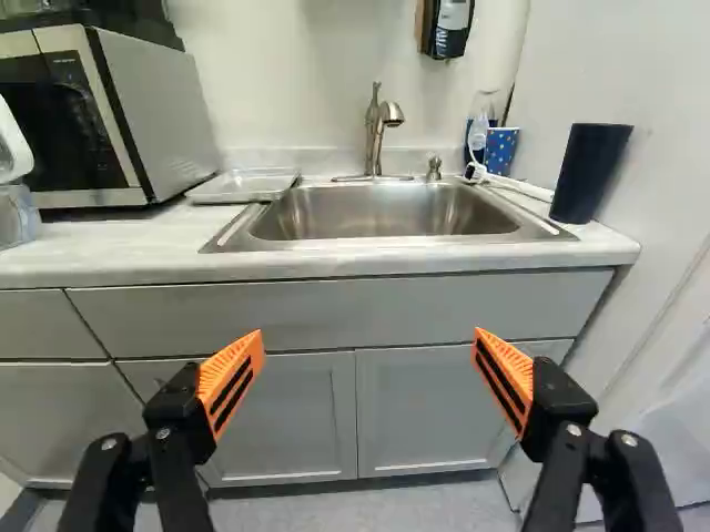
How much does the dark navy cup at 590,175 measure along its longest side (inches)? Round it.
7

Depth reading at the blue dotted cup at 498,151 (inches)? Round it.
30

